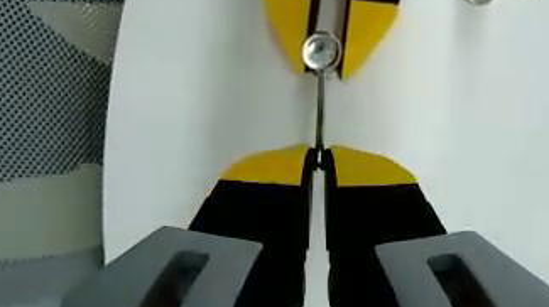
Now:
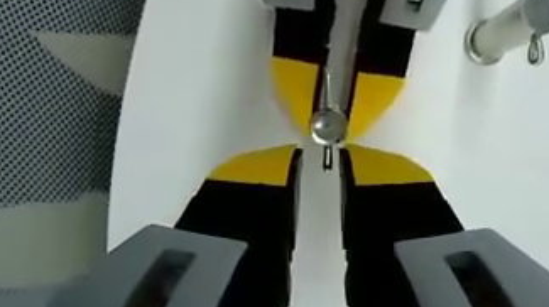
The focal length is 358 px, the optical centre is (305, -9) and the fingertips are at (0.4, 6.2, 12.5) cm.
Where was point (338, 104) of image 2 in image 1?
[332, 33]
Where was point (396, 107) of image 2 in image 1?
[390, 39]
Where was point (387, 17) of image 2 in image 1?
out of view
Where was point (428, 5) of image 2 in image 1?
out of view
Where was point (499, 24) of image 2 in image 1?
out of view
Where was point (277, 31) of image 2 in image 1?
out of view
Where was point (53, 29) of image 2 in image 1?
out of view
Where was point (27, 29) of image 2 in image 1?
out of view
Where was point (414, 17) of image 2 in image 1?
out of view
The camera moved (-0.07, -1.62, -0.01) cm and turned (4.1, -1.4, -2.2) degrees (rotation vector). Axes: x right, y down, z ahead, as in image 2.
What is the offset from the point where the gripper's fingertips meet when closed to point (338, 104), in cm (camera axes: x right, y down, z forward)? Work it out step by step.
Match in image 1: (332, 33)
Lens distortion: too large to triangulate
Depth by eye ≈ 17.9 cm
Right of the camera ≈ 1.7 cm
Down from the camera ≈ 5.9 cm
From the fingertips = (right, down, depth) − fingertips = (1.7, 5.9, 17.9) − (0.4, 6.2, 12.5) = (1.3, -0.3, 5.4) cm
If I closed now, would that point be between the fingertips? no
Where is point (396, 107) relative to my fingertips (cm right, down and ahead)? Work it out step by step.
Match in image 1: (390, 39)
Lens distortion: too large to triangulate
Depth by eye ≈ 17.5 cm
Right of the camera ≈ 4.7 cm
Down from the camera ≈ 6.0 cm
From the fingertips = (right, down, depth) − fingertips = (4.7, 6.0, 17.5) − (0.4, 6.2, 12.5) = (4.3, -0.2, 5.0) cm
If I closed now, would that point be between the fingertips? no
